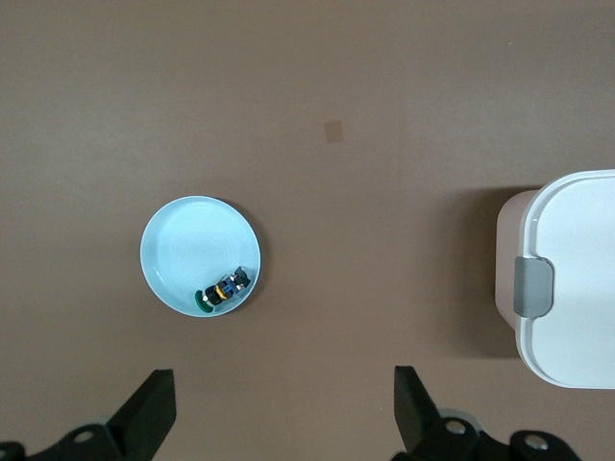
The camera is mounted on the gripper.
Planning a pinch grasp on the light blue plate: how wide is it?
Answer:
18.6 cm.
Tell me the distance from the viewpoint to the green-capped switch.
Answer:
53.9 cm.
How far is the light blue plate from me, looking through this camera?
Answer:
57.0 cm.
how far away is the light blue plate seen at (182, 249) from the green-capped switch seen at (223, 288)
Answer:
9.5 cm.
